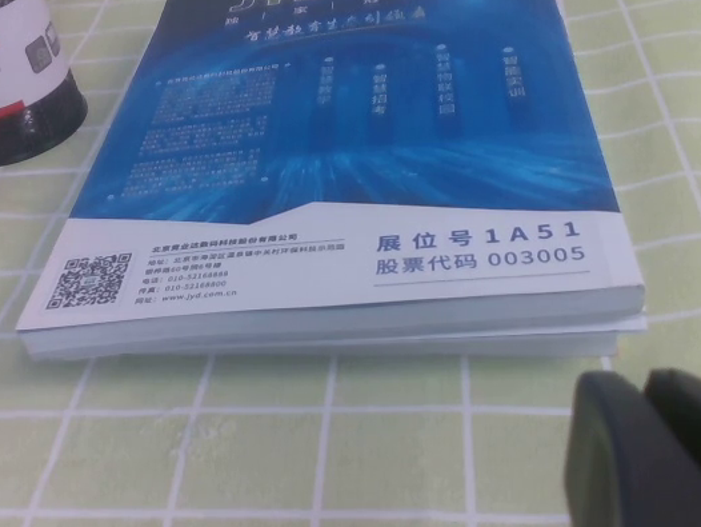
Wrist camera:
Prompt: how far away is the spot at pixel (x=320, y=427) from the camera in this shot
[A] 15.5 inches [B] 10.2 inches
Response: B

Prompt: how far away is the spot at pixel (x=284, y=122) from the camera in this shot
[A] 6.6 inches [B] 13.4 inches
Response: B

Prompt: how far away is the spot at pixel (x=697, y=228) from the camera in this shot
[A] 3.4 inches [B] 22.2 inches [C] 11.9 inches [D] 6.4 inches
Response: C

